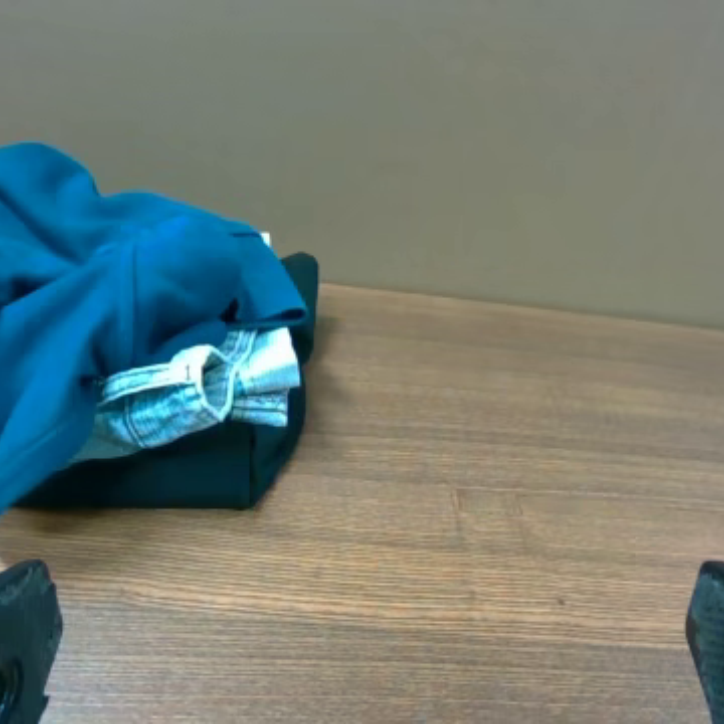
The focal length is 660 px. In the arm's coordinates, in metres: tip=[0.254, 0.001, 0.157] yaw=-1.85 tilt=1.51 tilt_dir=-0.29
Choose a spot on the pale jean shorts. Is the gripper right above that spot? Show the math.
Pale jean shorts: at (188, 383)
Where the gripper would land: below the image
Gap right in the image ≈ -0.075 m
Gap up in the image ≈ 0.193 m
Image right, in the arm's axes = (cos(yaw), sin(yaw)) = (cos(-1.85), sin(-1.85)) = (-0.276, -0.961)
Image up, in the arm's axes = (-sin(yaw), cos(yaw)) = (0.961, -0.276)
Move = gap right × image right + gap up × image up = -0.075 × (-0.276, -0.961) + 0.193 × (0.961, -0.276) = (0.206, 0.019) m
Goal = tip + move = (0.254, 0.001) + (0.206, 0.019) = (0.460, 0.020) m
Distance to move = √(0.206² + 0.019²) = 0.207 m
Lined up (within 0.02 m)? 0.207 ≥ 0.02, so no
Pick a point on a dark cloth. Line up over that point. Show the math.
Dark cloth: at (218, 473)
Where the gripper would land: below the image
Gap right in the image ≈ -0.061 m
Gap up in the image ≈ 0.200 m
Image right, in the arm's axes = (cos(yaw), sin(yaw)) = (cos(-1.85), sin(-1.85)) = (-0.276, -0.961)
Image up, in the arm's axes = (-sin(yaw), cos(yaw)) = (0.961, -0.276)
Move = gap right × image right + gap up × image up = -0.061 × (-0.276, -0.961) + 0.200 × (0.961, -0.276) = (0.209, 0.003) m
Goal = tip + move = (0.254, 0.001) + (0.209, 0.003) = (0.463, 0.004) m
Distance to move = √(0.209² + 0.003²) = 0.209 m
Already lined up (within 0.02 m)? 0.209 ≥ 0.02, so no
